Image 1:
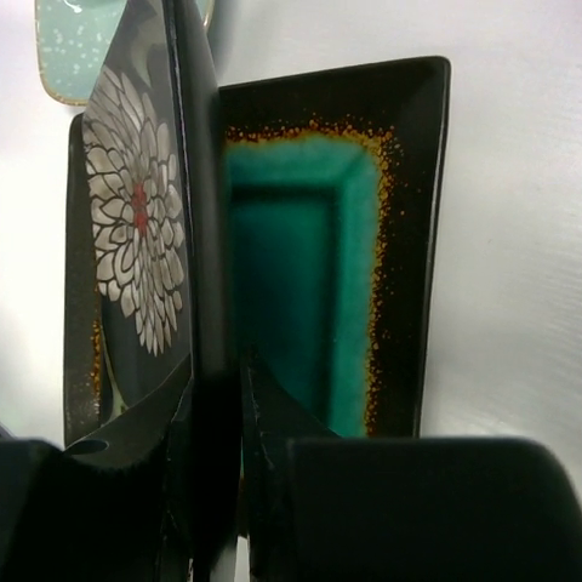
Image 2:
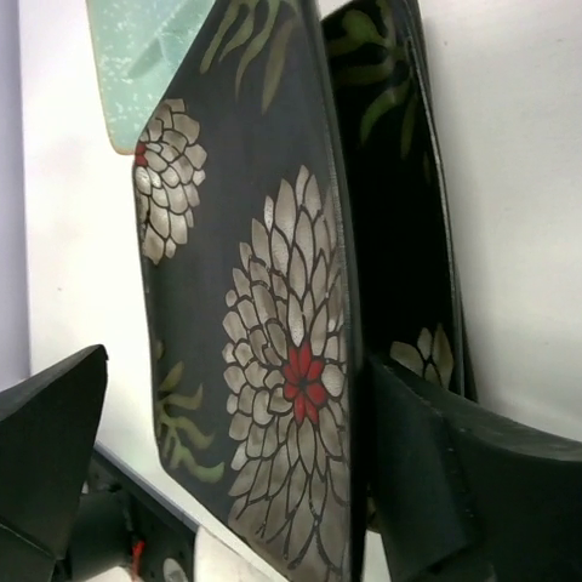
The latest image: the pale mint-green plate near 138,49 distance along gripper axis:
0.26 m
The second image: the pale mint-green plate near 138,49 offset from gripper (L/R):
0.06 m to the left
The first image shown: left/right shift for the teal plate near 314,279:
0.03 m to the right
